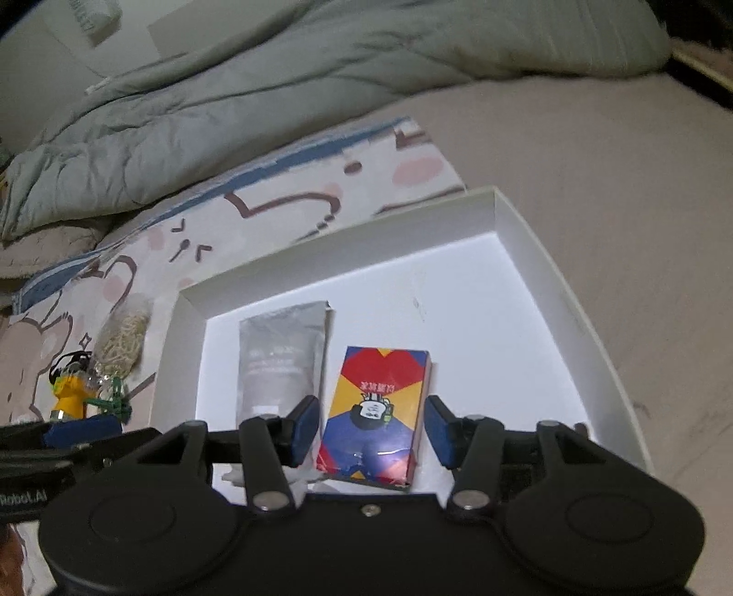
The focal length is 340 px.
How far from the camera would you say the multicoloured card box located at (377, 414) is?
21.0 cm
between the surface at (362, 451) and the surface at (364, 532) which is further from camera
The surface at (362, 451)
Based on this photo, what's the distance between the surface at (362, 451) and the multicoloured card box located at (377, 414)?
2.6 cm
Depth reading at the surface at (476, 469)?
6.7 cm
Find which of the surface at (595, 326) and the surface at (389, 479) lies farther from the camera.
The surface at (595, 326)
